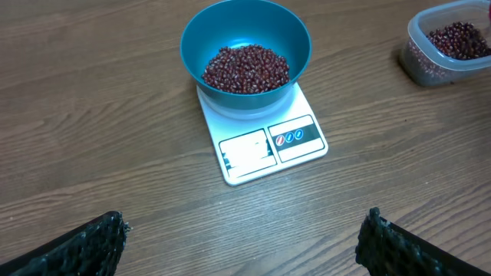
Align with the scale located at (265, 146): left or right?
Right, no doubt.
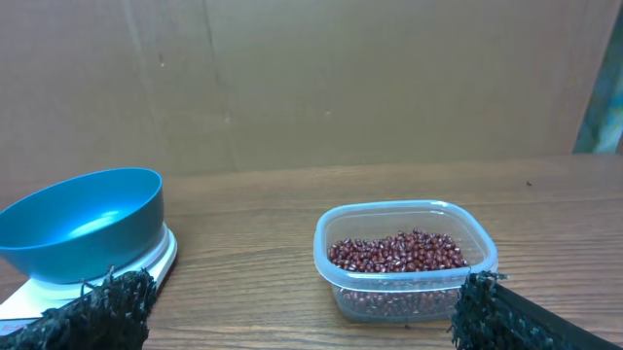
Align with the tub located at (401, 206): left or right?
Right, no doubt.
